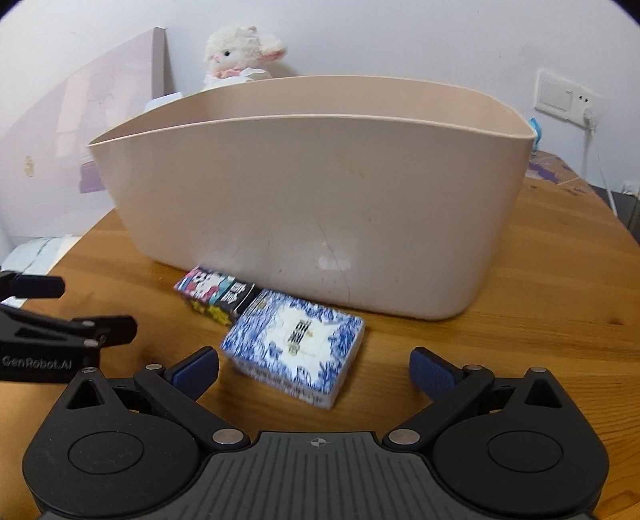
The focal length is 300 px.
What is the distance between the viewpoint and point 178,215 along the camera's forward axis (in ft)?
0.53

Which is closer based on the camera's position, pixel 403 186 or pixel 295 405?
pixel 403 186

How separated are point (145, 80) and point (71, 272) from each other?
504mm

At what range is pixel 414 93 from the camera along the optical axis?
237 millimetres

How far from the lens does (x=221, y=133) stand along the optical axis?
0.11 m

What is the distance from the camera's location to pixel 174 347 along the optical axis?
174mm

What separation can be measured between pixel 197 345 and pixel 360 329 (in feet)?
0.33

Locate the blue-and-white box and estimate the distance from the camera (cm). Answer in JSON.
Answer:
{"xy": [294, 346], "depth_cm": 14.5}

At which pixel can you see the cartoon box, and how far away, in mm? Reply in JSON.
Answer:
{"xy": [216, 295], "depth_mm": 172}

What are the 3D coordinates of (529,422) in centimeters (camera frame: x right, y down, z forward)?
(5.0, 3.4, 5.3)

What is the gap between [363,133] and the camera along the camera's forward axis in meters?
0.10

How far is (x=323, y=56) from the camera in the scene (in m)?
0.46

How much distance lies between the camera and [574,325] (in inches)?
6.35

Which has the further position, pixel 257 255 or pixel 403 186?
pixel 257 255

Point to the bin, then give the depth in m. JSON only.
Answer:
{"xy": [312, 200], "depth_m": 0.124}

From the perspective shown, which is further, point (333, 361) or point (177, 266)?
point (177, 266)

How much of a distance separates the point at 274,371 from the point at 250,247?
67 mm

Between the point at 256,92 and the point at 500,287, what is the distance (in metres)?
0.31

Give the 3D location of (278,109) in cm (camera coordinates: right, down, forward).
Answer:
(-4.6, -18.8, 28.7)

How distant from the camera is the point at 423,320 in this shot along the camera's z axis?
17.9 centimetres
